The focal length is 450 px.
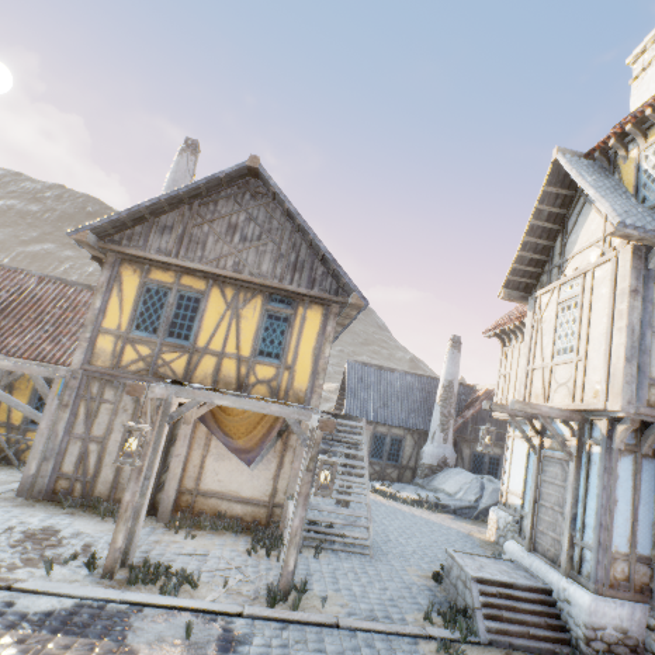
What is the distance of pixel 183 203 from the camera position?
38.6 ft

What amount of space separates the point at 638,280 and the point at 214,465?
9917 millimetres

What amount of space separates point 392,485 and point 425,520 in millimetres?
4594

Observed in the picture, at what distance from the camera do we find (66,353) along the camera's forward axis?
46.3ft

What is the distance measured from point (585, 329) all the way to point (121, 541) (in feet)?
29.5

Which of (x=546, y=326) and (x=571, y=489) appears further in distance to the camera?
(x=546, y=326)

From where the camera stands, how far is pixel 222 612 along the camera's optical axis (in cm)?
667

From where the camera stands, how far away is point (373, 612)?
7546mm

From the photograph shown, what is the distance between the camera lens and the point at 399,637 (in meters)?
6.80

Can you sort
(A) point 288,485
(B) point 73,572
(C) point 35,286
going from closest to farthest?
(B) point 73,572
(A) point 288,485
(C) point 35,286

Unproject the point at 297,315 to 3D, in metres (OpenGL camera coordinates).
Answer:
(-0.74, 0.31, -11.94)

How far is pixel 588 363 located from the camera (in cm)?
825

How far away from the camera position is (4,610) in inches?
235

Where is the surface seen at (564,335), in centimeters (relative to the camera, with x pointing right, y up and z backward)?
(517, -17, -934)

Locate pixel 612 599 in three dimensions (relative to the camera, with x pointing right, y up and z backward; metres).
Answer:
(4.65, -4.44, -6.98)

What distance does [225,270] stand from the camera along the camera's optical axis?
11.6 meters

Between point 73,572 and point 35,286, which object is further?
point 35,286

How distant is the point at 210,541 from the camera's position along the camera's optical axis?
976 centimetres

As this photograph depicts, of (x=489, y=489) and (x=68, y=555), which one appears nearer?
(x=68, y=555)

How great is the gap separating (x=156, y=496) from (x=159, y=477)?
447mm

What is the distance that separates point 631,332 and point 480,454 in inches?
658

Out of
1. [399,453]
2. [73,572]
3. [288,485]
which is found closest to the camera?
[73,572]

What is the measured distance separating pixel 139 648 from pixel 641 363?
8.29m
